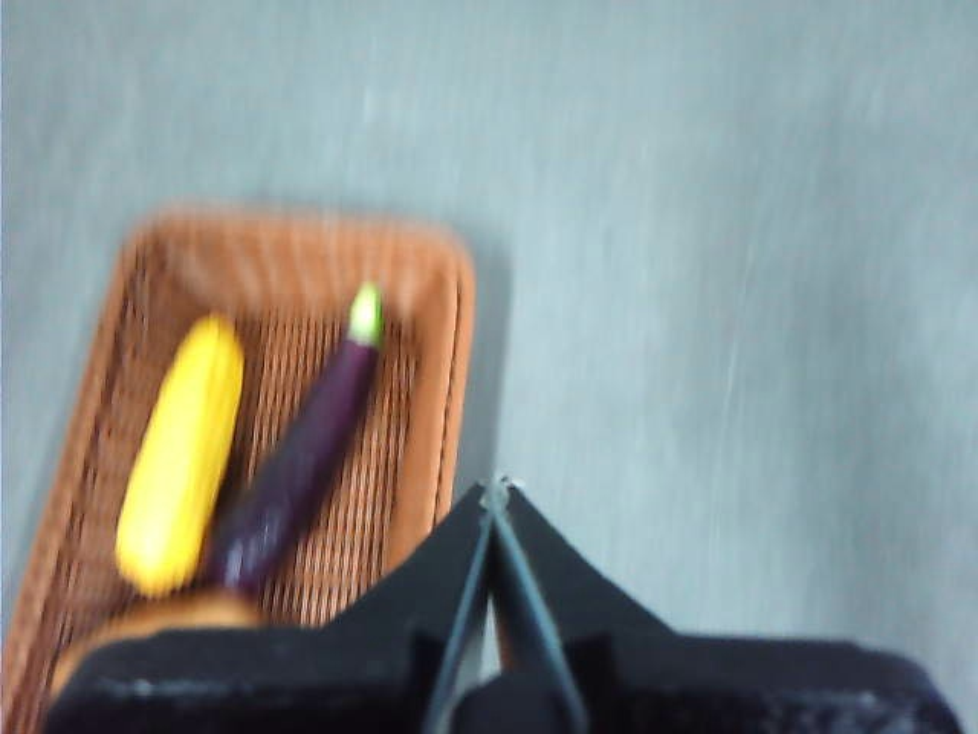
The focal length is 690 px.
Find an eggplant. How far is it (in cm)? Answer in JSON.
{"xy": [260, 531], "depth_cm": 33.9}
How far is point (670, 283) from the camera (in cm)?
44.9
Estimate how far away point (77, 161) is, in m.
0.463
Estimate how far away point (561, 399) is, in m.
0.422
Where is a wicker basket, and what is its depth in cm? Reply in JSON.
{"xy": [283, 276], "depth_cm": 39.7}
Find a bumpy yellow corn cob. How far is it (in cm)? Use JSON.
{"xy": [174, 480], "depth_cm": 34.4}
